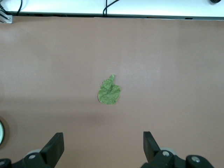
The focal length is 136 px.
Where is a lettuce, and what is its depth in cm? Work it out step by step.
Position in the image: (109, 91)
Edge pixels: (100, 86), (119, 94)
Span in the image = sqrt((119 - 100)^2 + (94 - 86)^2) = 21 px
True span ≈ 10.1 cm
Distance from the camera = focal length * true span / span in the image = 136 * 10.1 / 21 = 65.4 cm
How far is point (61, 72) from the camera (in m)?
0.670
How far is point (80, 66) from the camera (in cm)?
66.9
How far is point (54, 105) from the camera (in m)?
0.669
